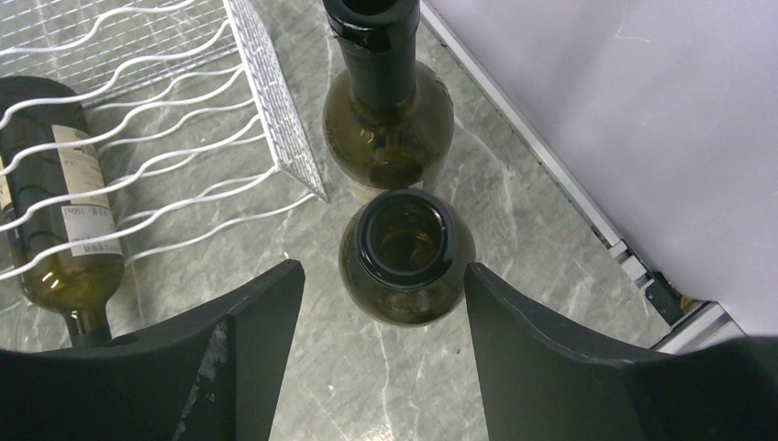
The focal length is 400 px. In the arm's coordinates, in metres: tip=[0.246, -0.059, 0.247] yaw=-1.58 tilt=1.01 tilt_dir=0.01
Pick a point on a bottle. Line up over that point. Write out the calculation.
Bottle: at (387, 105)
Spot straight below the gripper: (380, 268)
Error right in the image ~ 0.002 m
Error up in the image ~ 0.068 m
Image right, in the arm's axes = (cos(yaw), sin(yaw)) = (cos(-1.58), sin(-1.58)) = (-0.009, -1.000)
Image up, in the arm's axes = (-sin(yaw), cos(yaw)) = (1.000, -0.009)
Move = error right * image right + error up * image up = 0.002 * (-0.009, -1.000) + 0.068 * (1.000, -0.009) = (0.068, -0.003) m
Goal = tip + move = (0.246, -0.059) + (0.068, -0.003) = (0.314, -0.062) m
Distance to move = sqrt(0.068**2 + (-0.003)**2) = 0.068 m
Lined up already (within 0.02 m)? 0.068 >= 0.02, so no
